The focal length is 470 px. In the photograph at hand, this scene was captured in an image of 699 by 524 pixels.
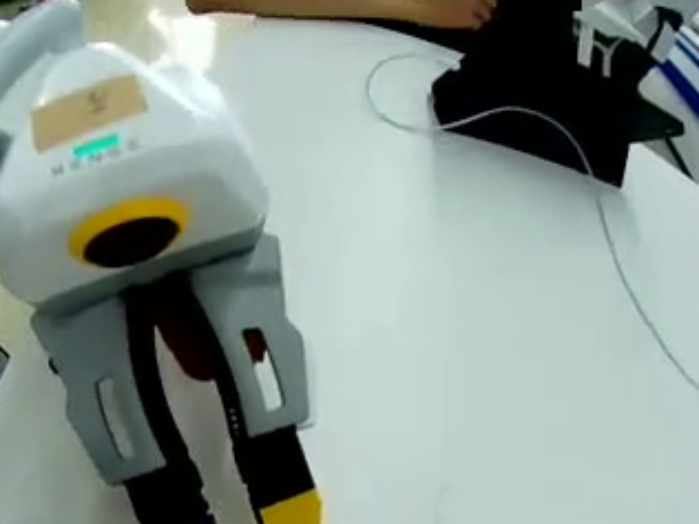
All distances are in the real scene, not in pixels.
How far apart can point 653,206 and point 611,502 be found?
0.377 meters

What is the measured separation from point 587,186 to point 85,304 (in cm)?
45.9

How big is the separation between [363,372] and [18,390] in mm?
183

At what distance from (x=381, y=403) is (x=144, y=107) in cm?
19.0

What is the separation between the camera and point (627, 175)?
0.490m

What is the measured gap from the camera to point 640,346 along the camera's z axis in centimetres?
31.7

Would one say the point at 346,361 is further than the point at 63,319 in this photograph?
Yes

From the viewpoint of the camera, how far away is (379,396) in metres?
0.235

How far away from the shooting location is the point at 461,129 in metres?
0.419

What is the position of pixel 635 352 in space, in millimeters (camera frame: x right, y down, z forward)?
(226, 54, 311)

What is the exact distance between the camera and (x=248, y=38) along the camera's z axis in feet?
1.526

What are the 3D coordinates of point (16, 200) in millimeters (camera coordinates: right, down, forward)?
(-62, -16, 73)

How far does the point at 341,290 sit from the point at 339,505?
0.122 meters

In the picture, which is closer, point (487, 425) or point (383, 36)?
point (487, 425)

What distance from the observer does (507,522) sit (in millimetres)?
208

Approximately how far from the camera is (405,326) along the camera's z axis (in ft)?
0.877

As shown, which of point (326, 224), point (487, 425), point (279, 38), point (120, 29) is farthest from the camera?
point (120, 29)

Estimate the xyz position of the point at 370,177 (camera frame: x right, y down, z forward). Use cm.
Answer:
(1.7, -6.3, 34.4)

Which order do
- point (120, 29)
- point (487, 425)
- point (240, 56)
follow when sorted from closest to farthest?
point (487, 425)
point (240, 56)
point (120, 29)

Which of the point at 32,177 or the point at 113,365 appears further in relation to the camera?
the point at 113,365

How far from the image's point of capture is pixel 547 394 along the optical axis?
264 mm

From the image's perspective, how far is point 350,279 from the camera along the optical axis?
10.94 inches

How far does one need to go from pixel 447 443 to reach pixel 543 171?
301mm
